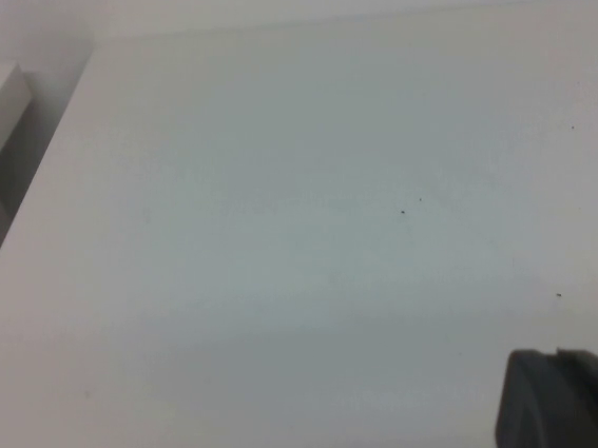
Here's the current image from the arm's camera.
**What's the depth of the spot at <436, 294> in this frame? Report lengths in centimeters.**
30.8 centimeters from the camera.

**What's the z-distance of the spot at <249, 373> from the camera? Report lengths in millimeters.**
The depth is 280 millimeters.

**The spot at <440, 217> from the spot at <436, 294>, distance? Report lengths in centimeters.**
They're about 5.9 centimeters apart.

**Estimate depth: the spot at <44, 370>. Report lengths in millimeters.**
290 millimeters or so.

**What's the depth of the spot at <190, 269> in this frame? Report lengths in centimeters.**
Approximately 33.4 centimeters.

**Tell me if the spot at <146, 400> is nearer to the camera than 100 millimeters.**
no

